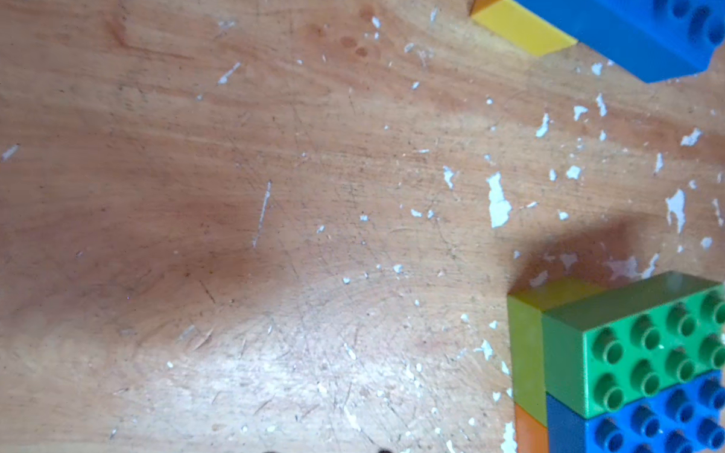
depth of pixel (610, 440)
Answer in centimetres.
around 15.0 cm
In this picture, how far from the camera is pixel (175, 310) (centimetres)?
around 13.0 cm
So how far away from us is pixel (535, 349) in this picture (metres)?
around 0.165 m
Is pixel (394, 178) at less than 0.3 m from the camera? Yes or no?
yes
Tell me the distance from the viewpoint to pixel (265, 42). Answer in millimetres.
around 130 mm
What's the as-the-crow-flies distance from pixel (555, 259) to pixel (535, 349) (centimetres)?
around 3.9 cm
